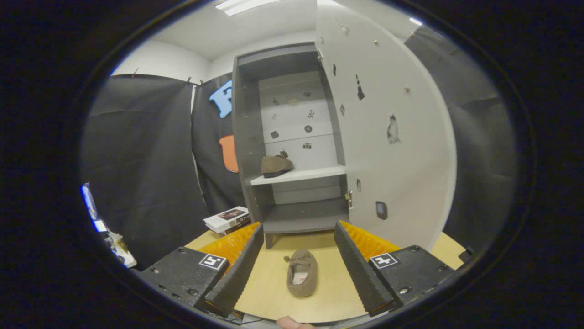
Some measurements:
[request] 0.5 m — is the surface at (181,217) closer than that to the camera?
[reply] no
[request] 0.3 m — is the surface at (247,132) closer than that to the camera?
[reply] no
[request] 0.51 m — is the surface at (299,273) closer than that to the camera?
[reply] yes
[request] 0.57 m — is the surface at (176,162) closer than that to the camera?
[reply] no
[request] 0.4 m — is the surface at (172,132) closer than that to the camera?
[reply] no
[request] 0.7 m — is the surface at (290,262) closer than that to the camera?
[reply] yes
